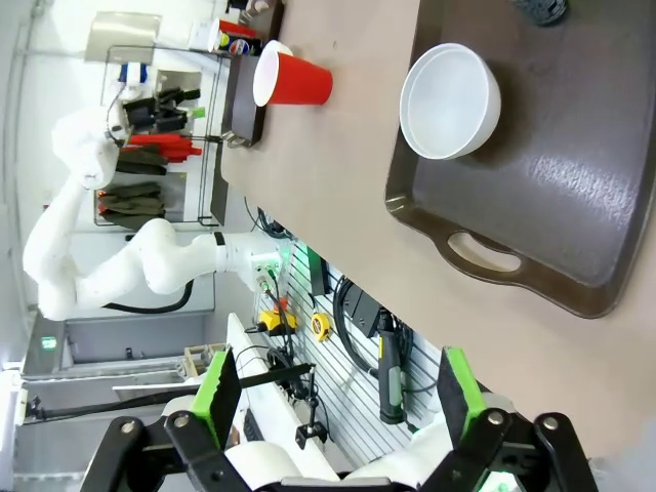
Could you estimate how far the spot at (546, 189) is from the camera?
11.1 inches
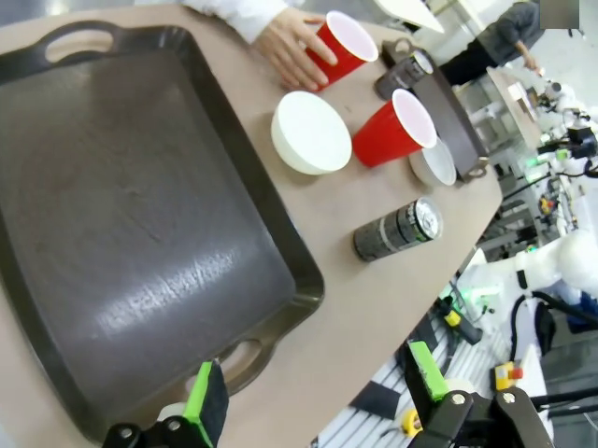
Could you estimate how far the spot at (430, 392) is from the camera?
3.6 inches
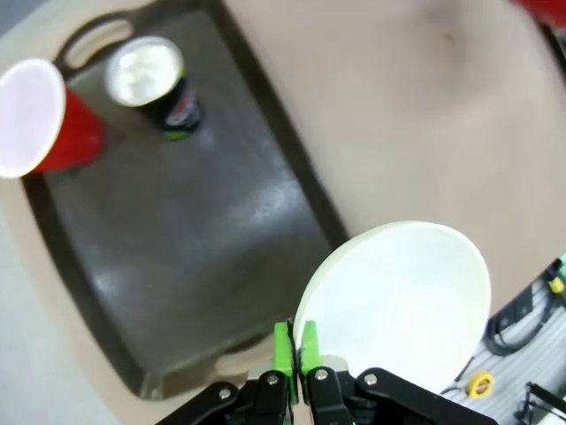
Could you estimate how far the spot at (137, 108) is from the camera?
7.7 inches
